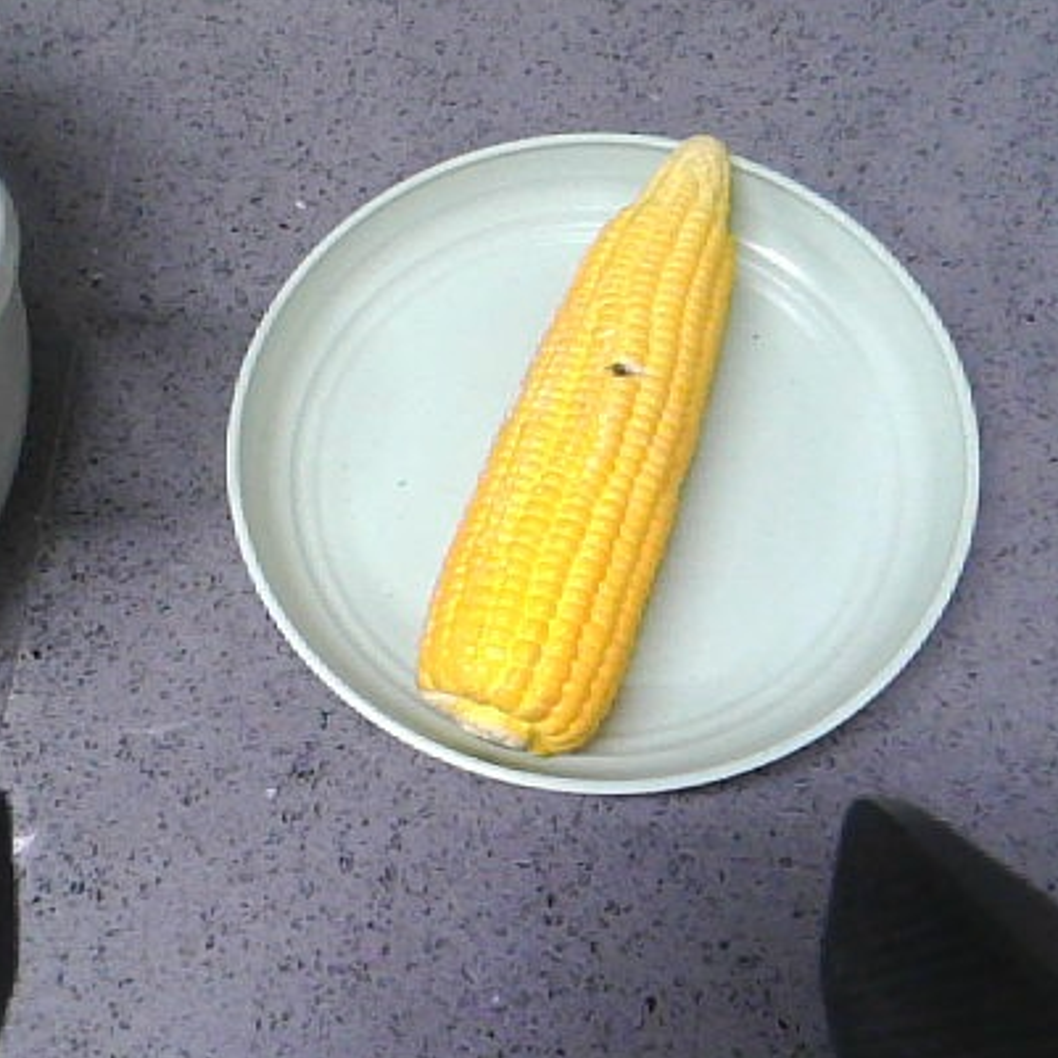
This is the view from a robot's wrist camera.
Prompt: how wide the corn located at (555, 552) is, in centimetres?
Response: 4.5

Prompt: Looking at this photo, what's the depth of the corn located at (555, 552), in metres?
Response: 0.312

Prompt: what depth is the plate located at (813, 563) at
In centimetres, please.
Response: 35.0

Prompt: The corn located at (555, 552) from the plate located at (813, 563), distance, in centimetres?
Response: 8.1

